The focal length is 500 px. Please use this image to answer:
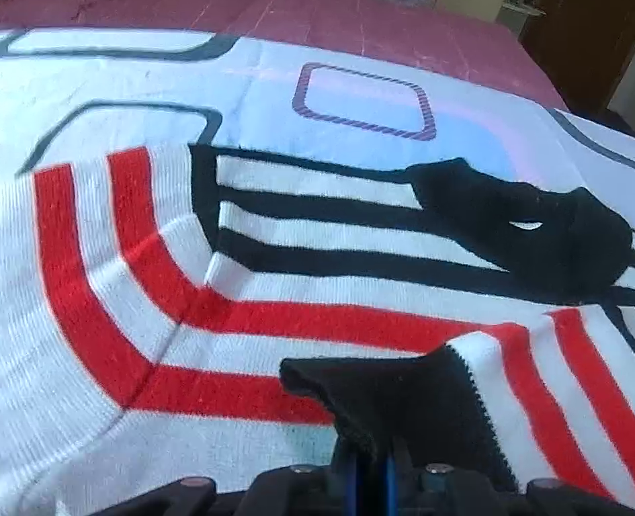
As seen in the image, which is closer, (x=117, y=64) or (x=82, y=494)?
(x=82, y=494)

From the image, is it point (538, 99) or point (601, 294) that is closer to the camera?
point (601, 294)

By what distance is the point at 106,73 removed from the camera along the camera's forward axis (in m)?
0.331

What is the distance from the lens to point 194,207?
0.223 meters

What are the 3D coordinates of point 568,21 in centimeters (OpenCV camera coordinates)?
(146.2, -150.8, 253.7)

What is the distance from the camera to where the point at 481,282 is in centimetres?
22.2

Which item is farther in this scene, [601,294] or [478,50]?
[478,50]

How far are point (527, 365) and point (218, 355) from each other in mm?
115

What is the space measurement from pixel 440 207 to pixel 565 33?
3.072 m

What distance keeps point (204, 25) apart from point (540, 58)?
227.4 cm

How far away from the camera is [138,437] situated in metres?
0.137

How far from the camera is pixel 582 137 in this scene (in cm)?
41.3

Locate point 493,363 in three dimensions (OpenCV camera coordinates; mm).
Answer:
(64, 37, 171)

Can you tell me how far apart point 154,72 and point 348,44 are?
905mm

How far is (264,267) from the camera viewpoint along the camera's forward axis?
0.204 meters

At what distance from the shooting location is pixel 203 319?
17.7 cm

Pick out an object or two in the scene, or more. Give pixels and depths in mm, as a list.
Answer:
- black collar (519, 229): 258 mm
- sweater (318, 289): 200 mm

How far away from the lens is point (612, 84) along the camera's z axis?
279.7cm
